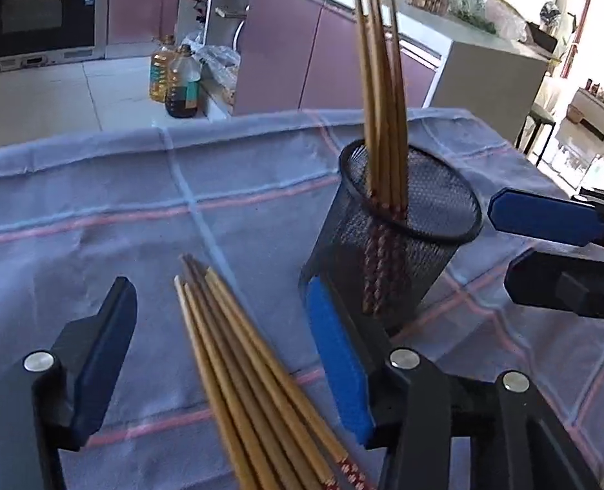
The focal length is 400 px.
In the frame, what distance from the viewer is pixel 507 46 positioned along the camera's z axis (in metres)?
0.858

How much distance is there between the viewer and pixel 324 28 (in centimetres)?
96.1

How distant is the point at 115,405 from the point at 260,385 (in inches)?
2.91

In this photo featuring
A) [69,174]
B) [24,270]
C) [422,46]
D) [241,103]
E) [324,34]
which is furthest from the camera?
[241,103]

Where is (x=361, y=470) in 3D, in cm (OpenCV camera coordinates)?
(3.6, 11.7, 18.1)

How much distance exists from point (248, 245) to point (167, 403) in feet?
0.410

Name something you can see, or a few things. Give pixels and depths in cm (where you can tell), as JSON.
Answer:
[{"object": "black built-in oven", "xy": [31, 2], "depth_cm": 146.8}, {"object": "black wire-mesh cylindrical holder", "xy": [393, 236]}]

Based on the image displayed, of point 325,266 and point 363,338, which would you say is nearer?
point 363,338

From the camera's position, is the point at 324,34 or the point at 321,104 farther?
the point at 321,104

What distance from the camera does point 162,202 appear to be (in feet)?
0.896

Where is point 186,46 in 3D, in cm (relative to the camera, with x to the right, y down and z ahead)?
(-49.3, -88.1, 155.9)

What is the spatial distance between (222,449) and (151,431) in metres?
0.035

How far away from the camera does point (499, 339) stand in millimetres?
267

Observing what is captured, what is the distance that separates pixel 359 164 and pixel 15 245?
21.8 cm

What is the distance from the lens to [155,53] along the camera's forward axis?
1.644 meters

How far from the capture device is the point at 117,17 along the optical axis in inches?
72.59

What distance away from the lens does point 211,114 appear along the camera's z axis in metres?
1.758

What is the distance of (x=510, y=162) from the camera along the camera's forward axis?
0.485 m
